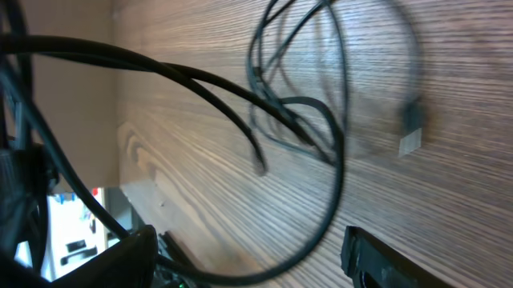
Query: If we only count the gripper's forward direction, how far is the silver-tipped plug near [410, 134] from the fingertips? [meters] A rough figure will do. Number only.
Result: 0.08
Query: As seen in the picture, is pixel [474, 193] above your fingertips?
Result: yes
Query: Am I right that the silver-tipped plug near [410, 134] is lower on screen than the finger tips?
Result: no
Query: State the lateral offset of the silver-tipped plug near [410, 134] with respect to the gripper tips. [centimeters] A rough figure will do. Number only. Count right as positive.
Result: 10
